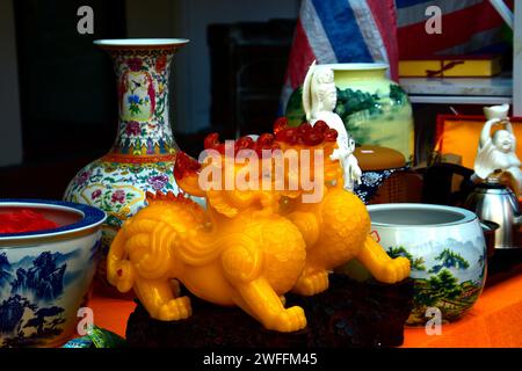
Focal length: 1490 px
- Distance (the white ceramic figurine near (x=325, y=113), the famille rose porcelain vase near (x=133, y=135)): 0.29 m
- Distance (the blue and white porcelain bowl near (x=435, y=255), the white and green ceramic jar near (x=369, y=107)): 0.56 m
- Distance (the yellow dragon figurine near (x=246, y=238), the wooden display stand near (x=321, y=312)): 0.14 m
